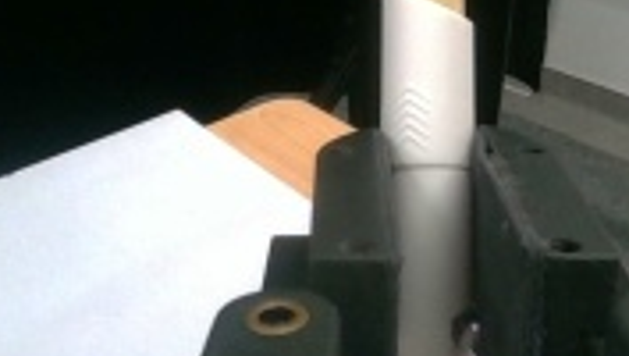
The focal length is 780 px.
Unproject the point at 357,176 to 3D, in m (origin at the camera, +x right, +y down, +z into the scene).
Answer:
(0.005, 0.000, 0.090)

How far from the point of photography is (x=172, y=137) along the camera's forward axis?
21.02 inches

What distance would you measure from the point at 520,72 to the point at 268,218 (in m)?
1.54

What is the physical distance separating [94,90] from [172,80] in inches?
4.89

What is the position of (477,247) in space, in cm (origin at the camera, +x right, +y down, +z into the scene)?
(2.0, 0.8, 9.3)

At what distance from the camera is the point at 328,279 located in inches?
2.92

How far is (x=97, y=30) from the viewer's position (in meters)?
0.97

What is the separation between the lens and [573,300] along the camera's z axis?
71 mm

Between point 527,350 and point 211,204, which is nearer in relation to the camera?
point 527,350

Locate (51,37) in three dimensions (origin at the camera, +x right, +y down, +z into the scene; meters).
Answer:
(-0.308, -0.166, 0.925)

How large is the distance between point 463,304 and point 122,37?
0.96 m

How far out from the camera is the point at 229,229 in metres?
0.45

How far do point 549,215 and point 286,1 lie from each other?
1.16m

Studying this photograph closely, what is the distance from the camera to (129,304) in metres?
0.40

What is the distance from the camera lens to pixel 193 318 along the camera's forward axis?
387 millimetres

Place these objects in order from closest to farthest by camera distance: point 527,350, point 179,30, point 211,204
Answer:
point 527,350 < point 211,204 < point 179,30

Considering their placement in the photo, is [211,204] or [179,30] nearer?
[211,204]

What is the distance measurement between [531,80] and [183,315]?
5.324 feet

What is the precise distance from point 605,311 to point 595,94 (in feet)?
5.91

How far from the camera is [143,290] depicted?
1.331 feet

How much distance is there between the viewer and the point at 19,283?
0.42 meters

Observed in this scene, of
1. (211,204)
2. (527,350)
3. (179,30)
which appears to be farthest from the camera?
(179,30)
